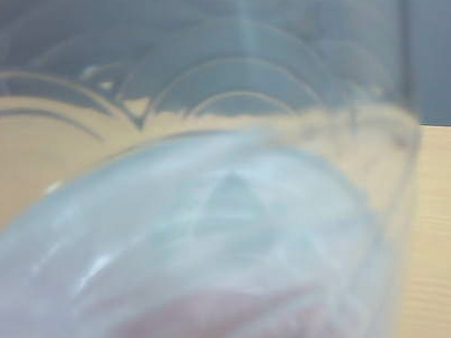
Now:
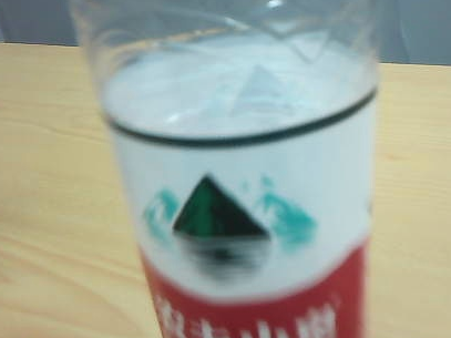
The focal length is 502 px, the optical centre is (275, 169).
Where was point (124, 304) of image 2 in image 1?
out of view
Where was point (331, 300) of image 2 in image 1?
out of view
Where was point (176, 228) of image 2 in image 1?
out of view
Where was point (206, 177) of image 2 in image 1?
out of view
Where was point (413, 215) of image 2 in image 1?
[429, 332]
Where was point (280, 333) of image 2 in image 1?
out of view
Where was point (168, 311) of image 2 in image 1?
out of view
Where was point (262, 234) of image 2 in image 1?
out of view
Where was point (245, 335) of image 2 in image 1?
out of view
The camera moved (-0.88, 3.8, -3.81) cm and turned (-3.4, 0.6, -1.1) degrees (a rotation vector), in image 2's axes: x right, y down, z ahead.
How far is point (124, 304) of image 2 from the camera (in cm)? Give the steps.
In image 1: out of view, so can't triangulate
Depth by eye ≈ 23.9 cm
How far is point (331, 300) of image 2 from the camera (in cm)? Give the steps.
In image 1: out of view, so can't triangulate
Depth by eye ≈ 12.2 cm
